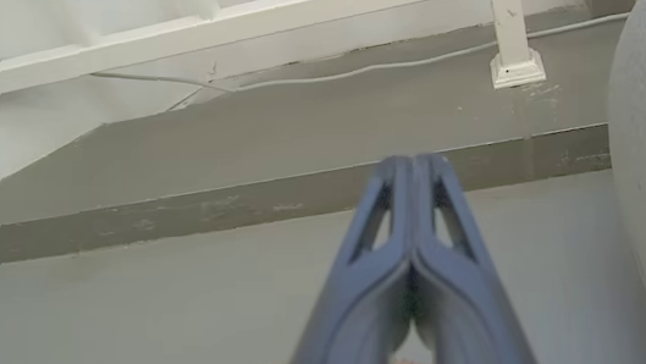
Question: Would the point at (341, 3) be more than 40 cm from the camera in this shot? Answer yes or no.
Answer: yes

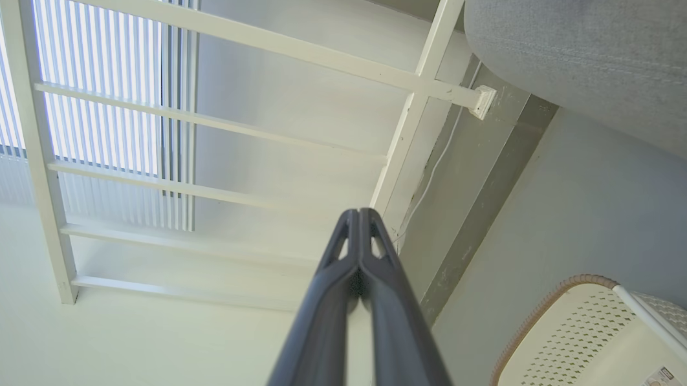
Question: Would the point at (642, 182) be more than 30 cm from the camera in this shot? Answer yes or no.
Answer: yes

